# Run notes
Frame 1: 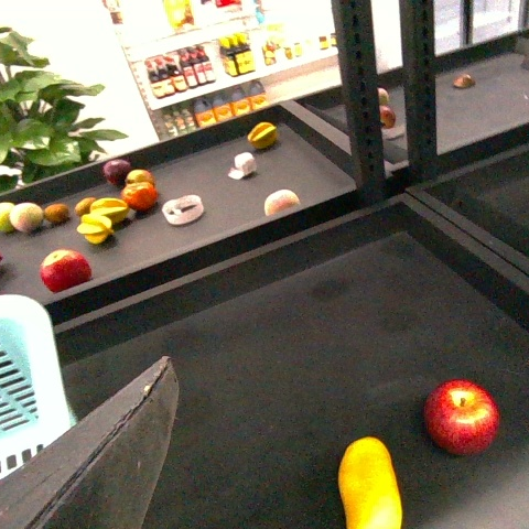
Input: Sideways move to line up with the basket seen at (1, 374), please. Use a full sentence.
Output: With respect to the gripper tips, the lateral displacement of the basket seen at (1, 374) is 290 millimeters left.
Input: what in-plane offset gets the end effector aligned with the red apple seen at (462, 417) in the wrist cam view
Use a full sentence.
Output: Getting the TCP in line with the red apple seen at (462, 417) takes 155 millimeters right and 301 millimeters down.
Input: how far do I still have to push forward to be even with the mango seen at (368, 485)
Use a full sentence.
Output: Along the tool axis, the mango seen at (368, 485) sits beyond the tool tip by 201 millimeters.
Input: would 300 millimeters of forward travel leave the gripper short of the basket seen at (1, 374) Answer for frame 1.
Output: No.
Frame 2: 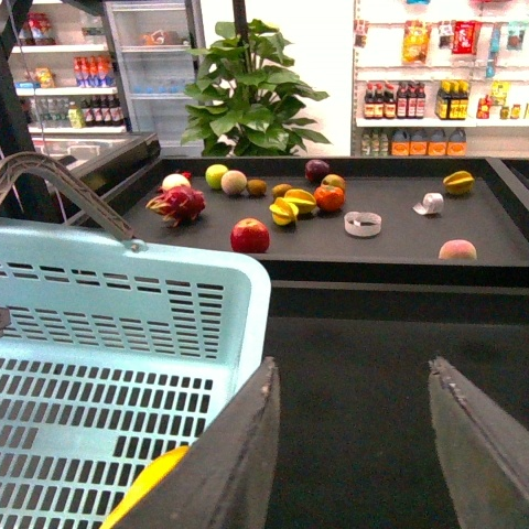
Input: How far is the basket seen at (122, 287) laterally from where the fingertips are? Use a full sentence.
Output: The lateral move that lines the hand up with the basket seen at (122, 287) is 188 millimeters left.
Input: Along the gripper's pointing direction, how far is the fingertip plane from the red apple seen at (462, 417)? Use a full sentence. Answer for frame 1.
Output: Ignoring sideways offset, the red apple seen at (462, 417) is ahead of the fingertips along the gripper's axis by 251 millimeters.
